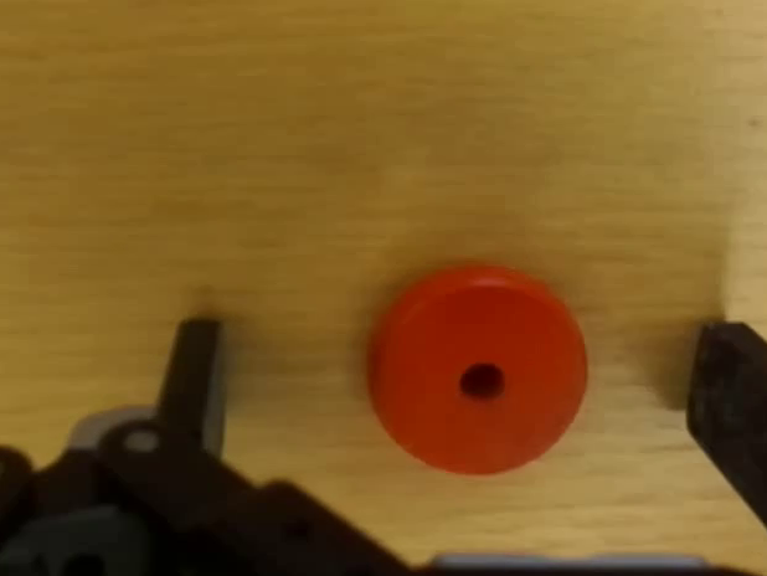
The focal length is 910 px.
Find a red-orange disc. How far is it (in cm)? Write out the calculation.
Pixel: (477, 346)
Opposite edges: (370, 369), (586, 369)
Apparent span = 586 - 370 = 216 px
Actual span ≈ 3.6 cm
Depth = focal length · actual span / apparent span = 910 · 3.6 / 216 = 15.2 cm
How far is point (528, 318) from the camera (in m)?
0.147
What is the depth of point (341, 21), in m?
0.141
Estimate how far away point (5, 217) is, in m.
0.151
